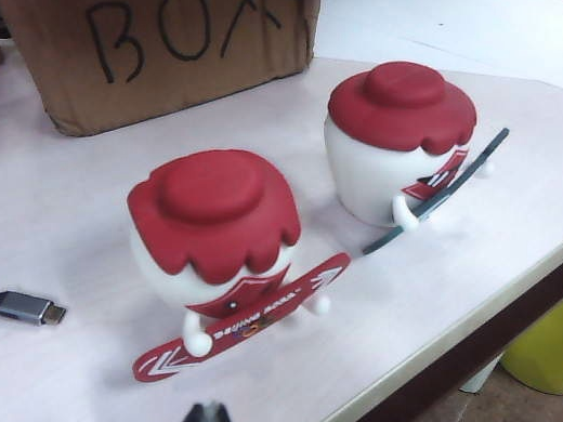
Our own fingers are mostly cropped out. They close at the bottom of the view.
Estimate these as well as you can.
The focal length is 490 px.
Question: how far from the box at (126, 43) are the gripper tips right now
a: 5.2 in
b: 9.9 in
Answer: b

